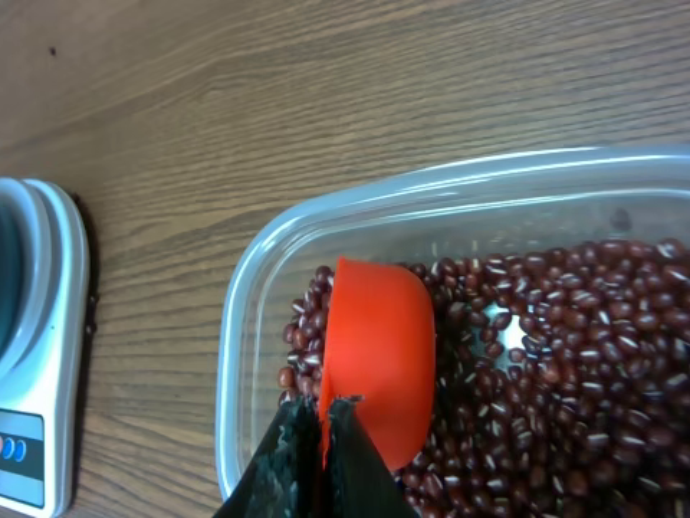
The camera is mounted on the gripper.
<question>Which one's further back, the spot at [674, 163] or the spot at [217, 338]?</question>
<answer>the spot at [217, 338]</answer>
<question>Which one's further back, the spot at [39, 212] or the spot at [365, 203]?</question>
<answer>the spot at [39, 212]</answer>
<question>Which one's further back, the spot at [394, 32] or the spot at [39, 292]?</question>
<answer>the spot at [39, 292]</answer>
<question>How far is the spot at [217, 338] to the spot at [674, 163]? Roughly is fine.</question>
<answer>8 in</answer>
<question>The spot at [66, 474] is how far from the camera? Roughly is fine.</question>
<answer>11 in</answer>
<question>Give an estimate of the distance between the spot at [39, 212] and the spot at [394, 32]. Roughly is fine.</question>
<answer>10 in</answer>
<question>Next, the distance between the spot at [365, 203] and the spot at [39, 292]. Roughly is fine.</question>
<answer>10 in</answer>
